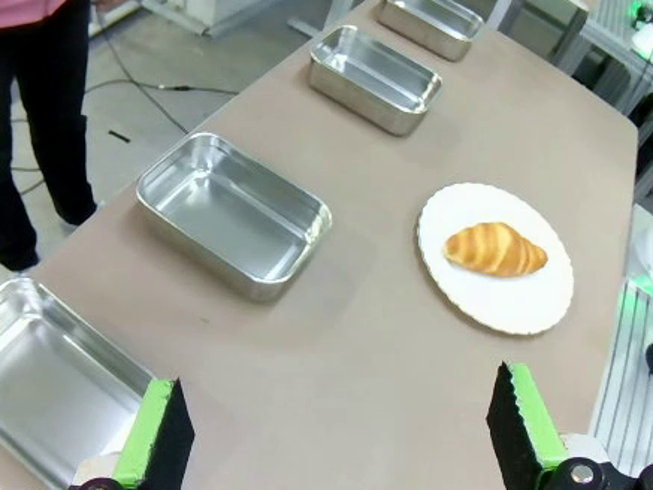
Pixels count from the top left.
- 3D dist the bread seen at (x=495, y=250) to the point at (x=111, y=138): 1519 millimeters
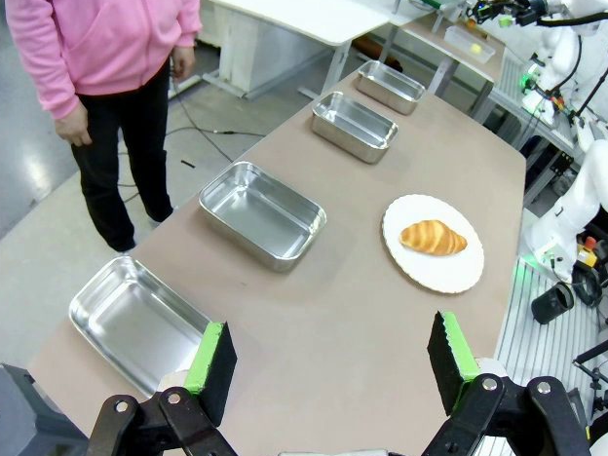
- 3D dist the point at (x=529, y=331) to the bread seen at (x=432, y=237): 446 millimeters
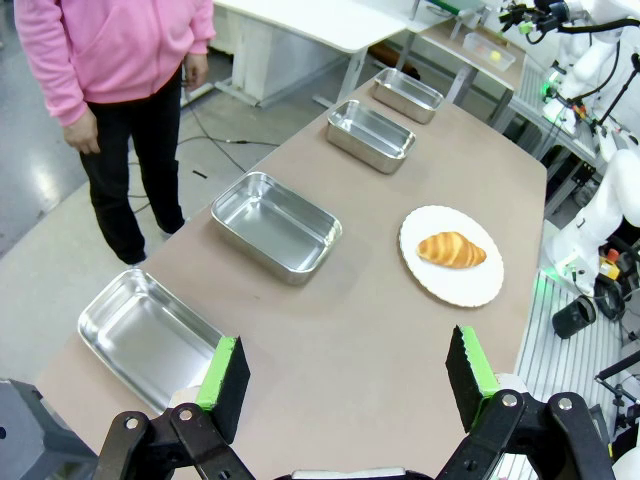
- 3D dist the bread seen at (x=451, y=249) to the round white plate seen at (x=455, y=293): 78 millimeters
